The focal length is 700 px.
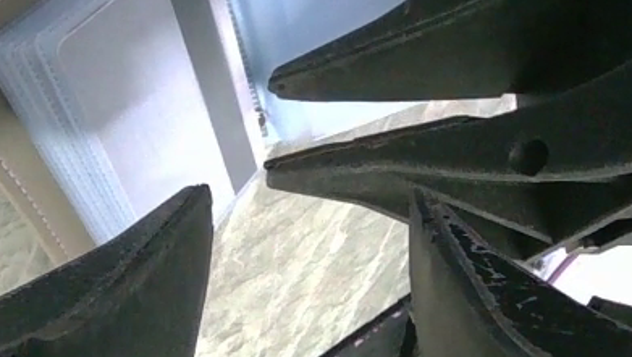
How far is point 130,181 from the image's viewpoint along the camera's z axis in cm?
18.4

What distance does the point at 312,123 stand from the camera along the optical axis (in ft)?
0.787

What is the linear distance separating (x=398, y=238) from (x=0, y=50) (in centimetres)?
26.2

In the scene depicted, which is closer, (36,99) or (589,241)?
(36,99)

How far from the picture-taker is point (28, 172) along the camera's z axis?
0.181 meters

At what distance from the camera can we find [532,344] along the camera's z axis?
0.236 ft

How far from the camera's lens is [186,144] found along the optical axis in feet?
0.648

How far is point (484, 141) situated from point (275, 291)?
0.167 meters

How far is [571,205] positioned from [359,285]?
0.206m

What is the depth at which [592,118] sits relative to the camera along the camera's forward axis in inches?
5.40

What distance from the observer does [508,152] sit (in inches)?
6.06

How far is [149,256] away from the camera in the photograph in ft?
0.343

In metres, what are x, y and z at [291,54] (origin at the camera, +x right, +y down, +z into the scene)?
(-0.008, -0.040, 0.221)

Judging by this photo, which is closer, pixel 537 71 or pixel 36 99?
pixel 36 99

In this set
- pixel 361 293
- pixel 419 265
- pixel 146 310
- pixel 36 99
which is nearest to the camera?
pixel 146 310

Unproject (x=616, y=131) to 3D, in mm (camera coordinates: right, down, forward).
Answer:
(58, -9, 132)

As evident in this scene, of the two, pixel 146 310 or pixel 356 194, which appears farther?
pixel 356 194

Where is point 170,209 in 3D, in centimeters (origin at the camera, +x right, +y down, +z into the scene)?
(-2.6, 0.5, 12.8)

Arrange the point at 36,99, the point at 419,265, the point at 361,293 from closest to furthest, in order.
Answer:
the point at 419,265 < the point at 36,99 < the point at 361,293

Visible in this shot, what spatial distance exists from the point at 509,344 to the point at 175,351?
0.210 ft

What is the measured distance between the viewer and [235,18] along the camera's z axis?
200 mm

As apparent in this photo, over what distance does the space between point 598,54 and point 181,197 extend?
10.7 centimetres
